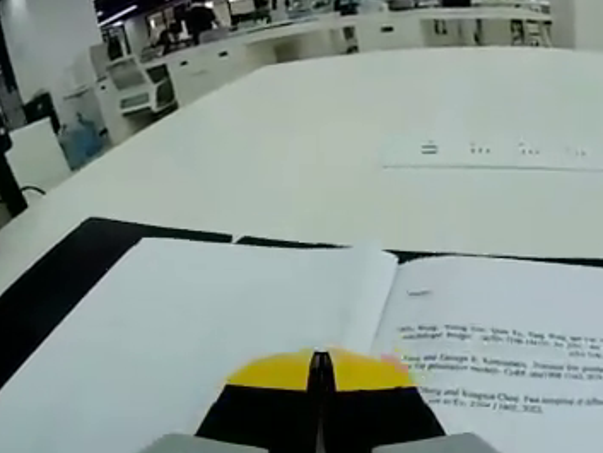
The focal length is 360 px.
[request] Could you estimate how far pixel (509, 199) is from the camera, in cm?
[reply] 19.9 cm
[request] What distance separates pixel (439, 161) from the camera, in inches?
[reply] 10.1 in
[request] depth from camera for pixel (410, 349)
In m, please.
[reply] 0.122 m
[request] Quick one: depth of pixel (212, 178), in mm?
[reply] 322 mm
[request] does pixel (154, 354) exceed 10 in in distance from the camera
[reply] No
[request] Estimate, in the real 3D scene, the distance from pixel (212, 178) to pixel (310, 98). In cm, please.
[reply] 24.1 cm
